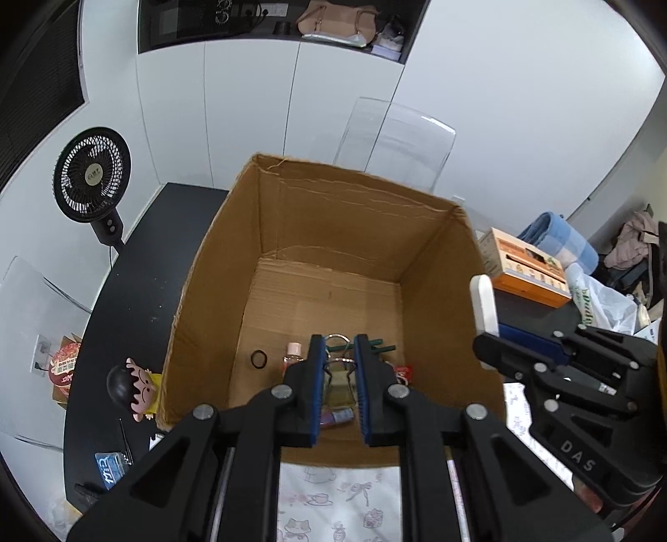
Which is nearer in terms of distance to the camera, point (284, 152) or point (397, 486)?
point (397, 486)

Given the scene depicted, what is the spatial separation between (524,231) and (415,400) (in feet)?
3.44

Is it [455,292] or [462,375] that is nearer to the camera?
[462,375]

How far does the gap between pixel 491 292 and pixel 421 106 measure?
1.10 metres

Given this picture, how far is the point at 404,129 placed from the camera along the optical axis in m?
0.99

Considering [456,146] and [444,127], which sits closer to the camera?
[444,127]

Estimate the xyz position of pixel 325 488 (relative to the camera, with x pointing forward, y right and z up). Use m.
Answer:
(0.280, -0.019, -0.311)

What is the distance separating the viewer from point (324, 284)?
439 mm

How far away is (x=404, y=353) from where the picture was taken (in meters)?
0.40

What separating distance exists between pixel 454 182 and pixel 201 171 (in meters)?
1.43

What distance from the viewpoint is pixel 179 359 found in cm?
16.0

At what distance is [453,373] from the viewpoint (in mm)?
266

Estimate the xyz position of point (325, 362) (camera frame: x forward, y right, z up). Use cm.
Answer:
(10.7, -0.6, -3.8)

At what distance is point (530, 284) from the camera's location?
1.681ft

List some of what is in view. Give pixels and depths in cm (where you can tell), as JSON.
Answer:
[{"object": "blue towel", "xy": [558, 238]}, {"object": "plastic bag", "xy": [601, 301]}, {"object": "gold binder clip", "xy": [339, 382], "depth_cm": 12.0}, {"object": "patterned white mat", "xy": [333, 500]}, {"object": "stick", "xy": [483, 304], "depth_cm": 13.6}, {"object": "black ring", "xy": [259, 358]}]

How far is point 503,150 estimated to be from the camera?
3.256ft

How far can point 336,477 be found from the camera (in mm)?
293

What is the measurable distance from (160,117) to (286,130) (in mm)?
722
